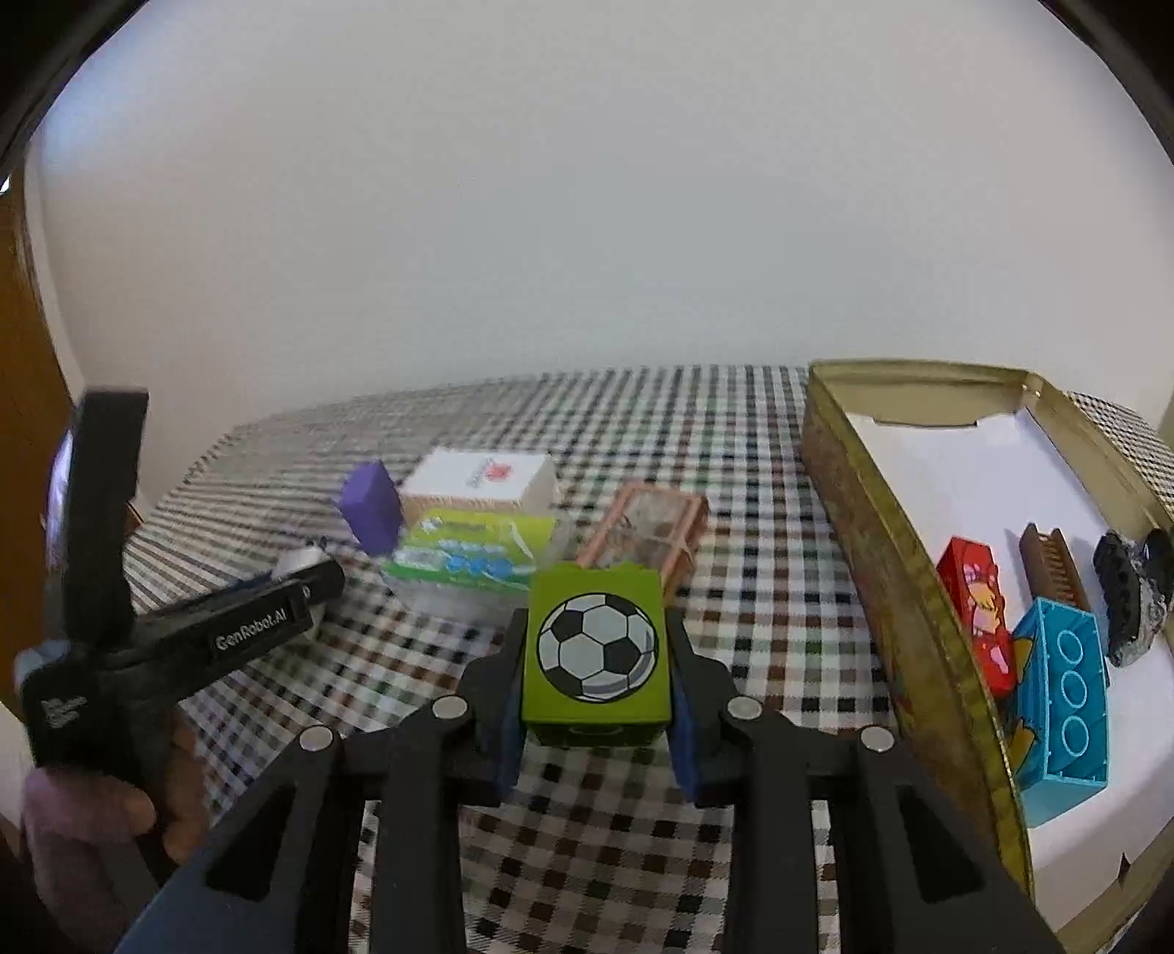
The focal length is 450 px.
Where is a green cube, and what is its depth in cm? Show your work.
Position in the image: (596, 647)
Opposite edges: (524, 655), (667, 655)
Size in the image = 667 − 524 = 143 px
Real size ≈ 3.0 cm
Depth = focal length × real size ÷ size in the image = 450 × 3.0 ÷ 143 = 9.4 cm
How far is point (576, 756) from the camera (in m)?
0.136
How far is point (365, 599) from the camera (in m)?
0.207
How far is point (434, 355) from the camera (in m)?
0.400
